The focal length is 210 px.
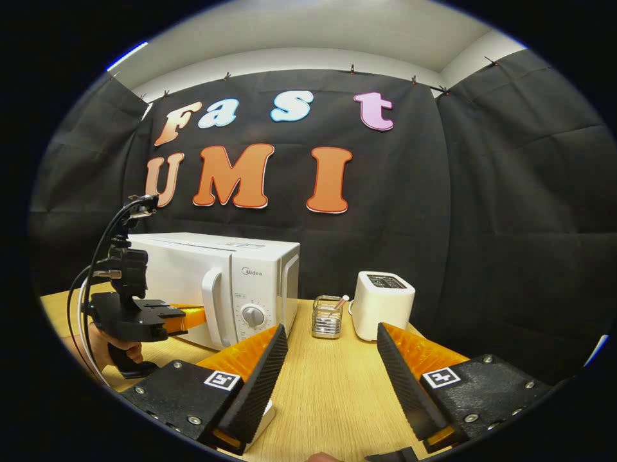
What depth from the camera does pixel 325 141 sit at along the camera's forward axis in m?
0.771

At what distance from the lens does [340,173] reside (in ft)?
2.521

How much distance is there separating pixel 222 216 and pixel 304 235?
35.1 centimetres

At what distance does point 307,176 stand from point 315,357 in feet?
2.260

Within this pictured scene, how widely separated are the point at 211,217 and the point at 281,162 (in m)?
0.385

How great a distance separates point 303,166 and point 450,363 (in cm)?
80.6

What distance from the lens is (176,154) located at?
2.648 ft

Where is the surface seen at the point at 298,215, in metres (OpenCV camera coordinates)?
(-0.038, -0.065, 0.777)

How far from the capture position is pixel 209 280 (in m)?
0.288

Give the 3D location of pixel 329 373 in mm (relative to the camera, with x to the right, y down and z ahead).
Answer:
(30, 303, 296)

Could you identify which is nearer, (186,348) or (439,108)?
(186,348)

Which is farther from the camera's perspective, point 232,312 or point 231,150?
point 231,150

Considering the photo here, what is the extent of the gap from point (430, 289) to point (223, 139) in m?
1.187

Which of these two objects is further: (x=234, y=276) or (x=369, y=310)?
(x=369, y=310)

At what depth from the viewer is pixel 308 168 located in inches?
30.51

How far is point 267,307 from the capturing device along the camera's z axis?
0.311m

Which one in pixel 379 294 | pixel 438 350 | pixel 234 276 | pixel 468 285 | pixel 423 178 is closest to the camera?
pixel 438 350

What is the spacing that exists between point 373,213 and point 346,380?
65.3 centimetres

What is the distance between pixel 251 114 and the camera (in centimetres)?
79.0

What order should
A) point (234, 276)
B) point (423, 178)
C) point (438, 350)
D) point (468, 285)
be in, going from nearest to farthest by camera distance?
point (438, 350), point (234, 276), point (468, 285), point (423, 178)

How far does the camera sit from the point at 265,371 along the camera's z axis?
3.59 inches

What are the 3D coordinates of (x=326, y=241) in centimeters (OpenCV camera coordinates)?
(6.9, 4.6, 77.2)

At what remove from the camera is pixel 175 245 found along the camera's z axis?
31.8 centimetres
